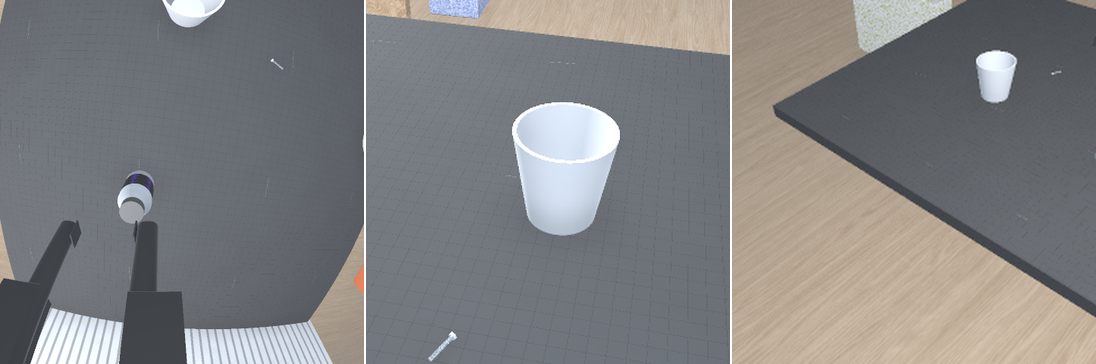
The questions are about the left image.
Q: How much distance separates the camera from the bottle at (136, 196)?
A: 28.7 cm
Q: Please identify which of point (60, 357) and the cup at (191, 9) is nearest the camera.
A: the cup at (191, 9)
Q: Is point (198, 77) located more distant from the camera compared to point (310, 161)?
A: no
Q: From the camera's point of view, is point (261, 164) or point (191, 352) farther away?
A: point (191, 352)
